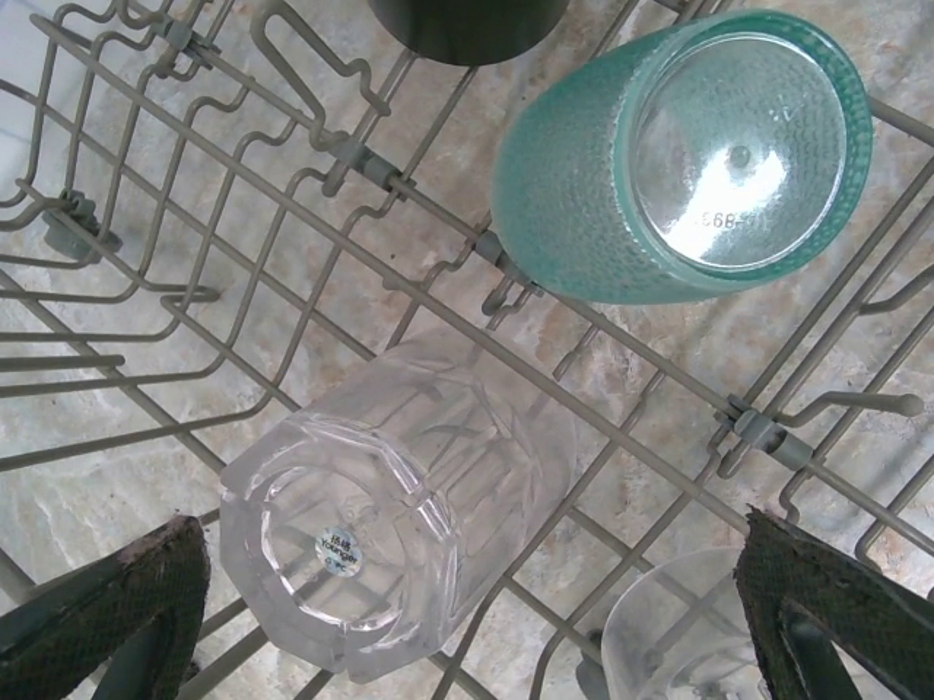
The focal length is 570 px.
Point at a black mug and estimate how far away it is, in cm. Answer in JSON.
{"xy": [458, 32], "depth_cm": 18.2}
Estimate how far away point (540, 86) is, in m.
0.248
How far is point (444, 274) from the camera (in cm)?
26.2
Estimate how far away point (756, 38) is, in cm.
10.6
